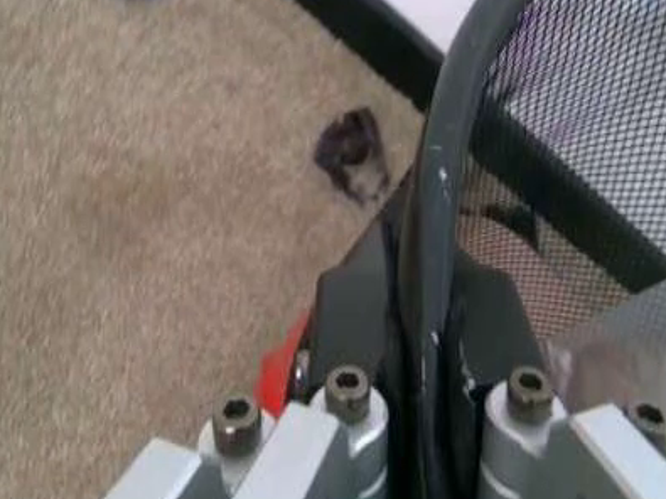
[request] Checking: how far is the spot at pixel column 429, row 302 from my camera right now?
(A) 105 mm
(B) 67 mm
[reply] A
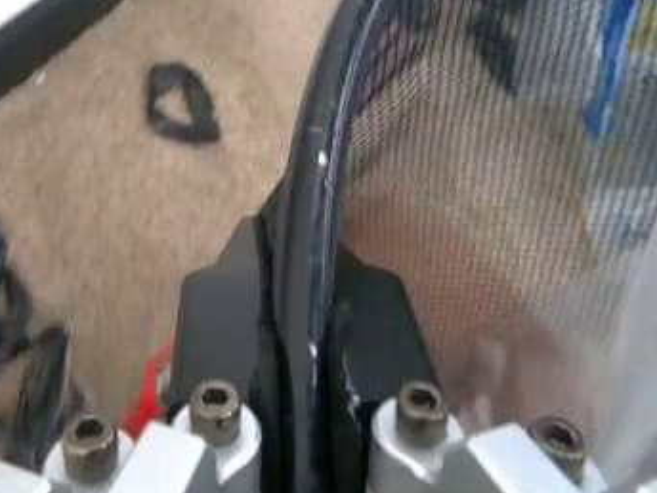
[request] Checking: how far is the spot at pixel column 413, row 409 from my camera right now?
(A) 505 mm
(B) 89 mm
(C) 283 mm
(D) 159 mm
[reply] B
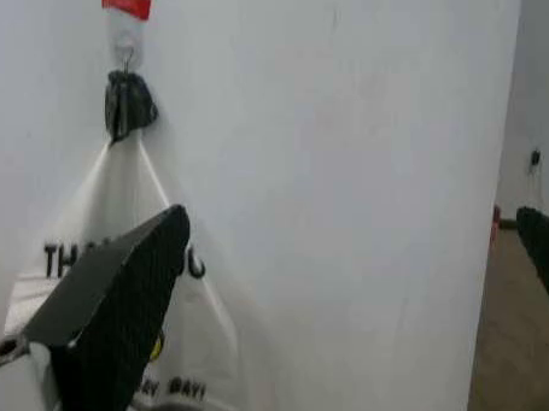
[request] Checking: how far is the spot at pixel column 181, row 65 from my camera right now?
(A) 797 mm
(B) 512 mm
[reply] B
